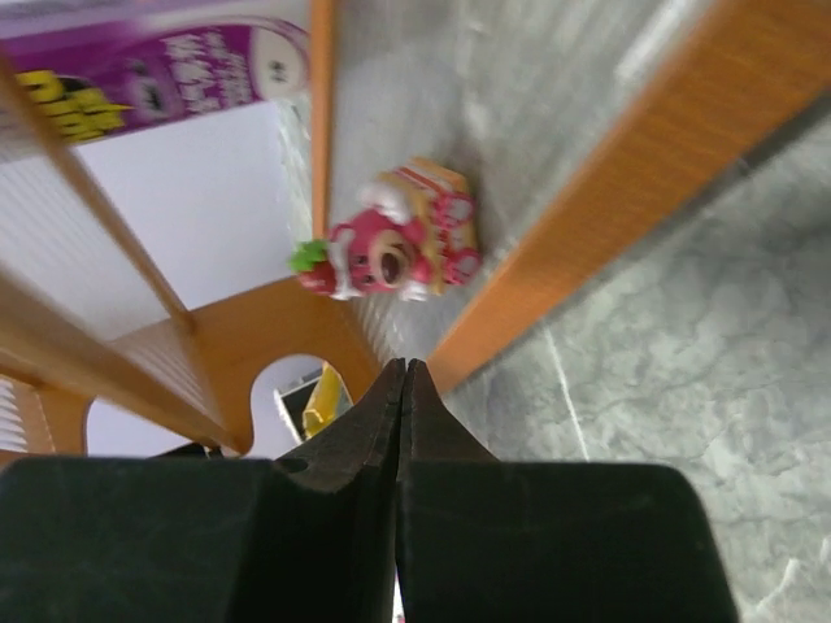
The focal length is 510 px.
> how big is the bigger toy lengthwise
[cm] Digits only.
7.5
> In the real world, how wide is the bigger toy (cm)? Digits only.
5.1
